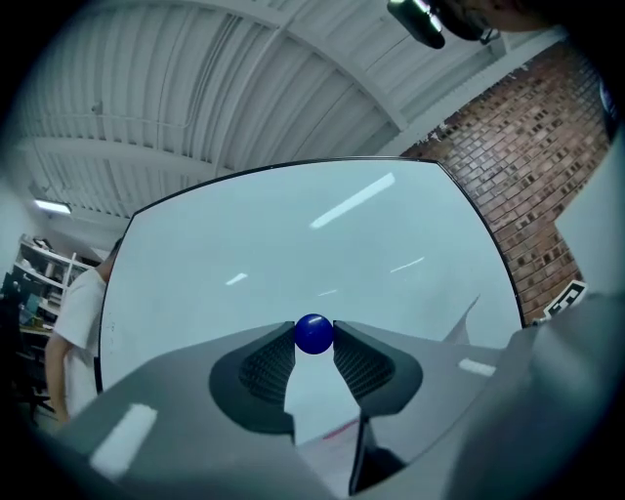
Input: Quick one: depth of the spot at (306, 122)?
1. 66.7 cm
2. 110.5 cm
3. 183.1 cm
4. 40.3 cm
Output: 2
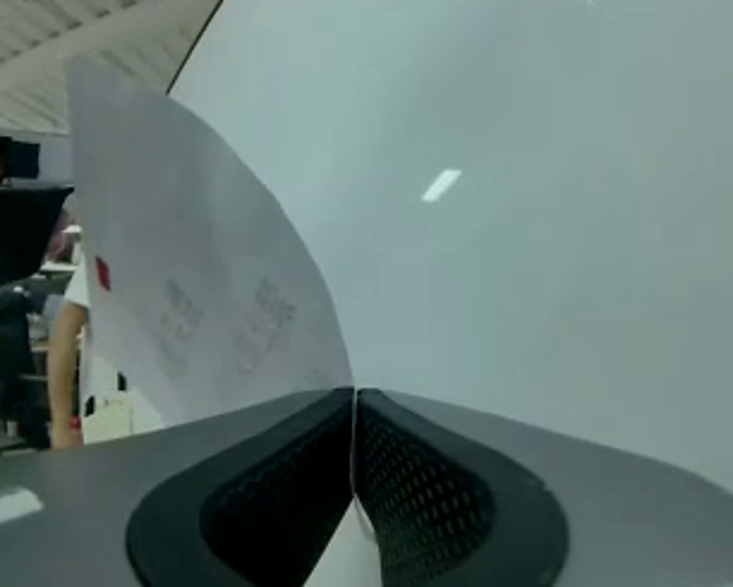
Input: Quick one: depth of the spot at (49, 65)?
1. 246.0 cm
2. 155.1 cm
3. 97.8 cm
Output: 2
